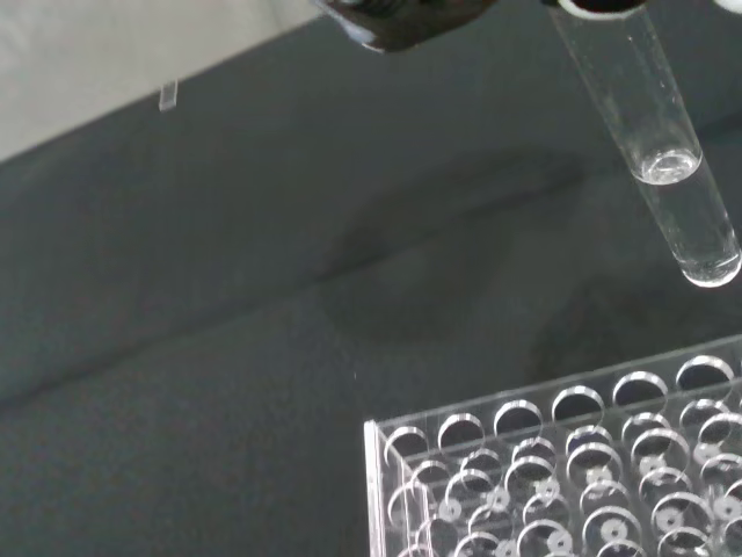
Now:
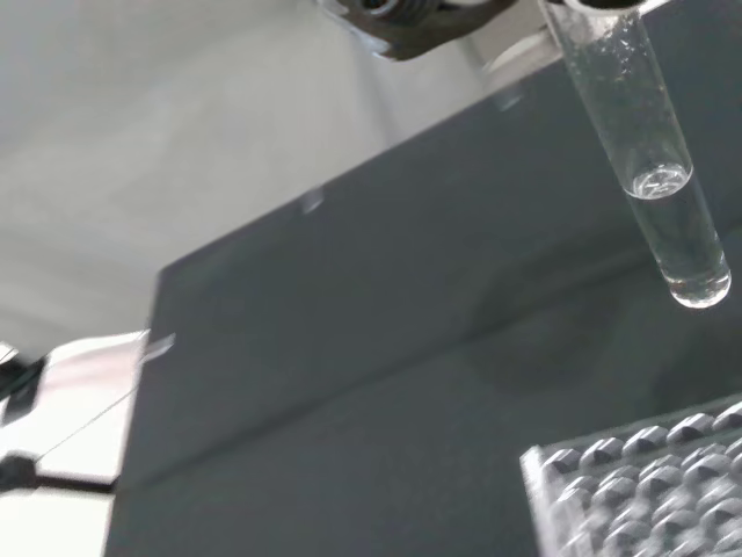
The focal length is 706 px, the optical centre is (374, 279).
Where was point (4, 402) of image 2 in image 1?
out of view
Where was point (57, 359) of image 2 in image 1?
out of view
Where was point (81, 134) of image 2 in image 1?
out of view
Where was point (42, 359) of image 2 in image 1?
out of view
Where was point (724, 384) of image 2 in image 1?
[620, 349]
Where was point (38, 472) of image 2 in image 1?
out of view
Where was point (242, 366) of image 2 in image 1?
[55, 303]
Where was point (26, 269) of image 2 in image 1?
out of view
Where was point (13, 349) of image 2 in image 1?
out of view
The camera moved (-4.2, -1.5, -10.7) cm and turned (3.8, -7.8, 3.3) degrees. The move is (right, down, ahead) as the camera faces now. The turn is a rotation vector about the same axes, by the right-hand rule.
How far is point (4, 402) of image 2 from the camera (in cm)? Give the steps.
In image 1: out of view, so can't triangulate
Depth by eye ≈ 219.3 cm
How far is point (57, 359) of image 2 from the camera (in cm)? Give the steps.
In image 1: out of view, so can't triangulate
Depth by eye ≈ 219.6 cm
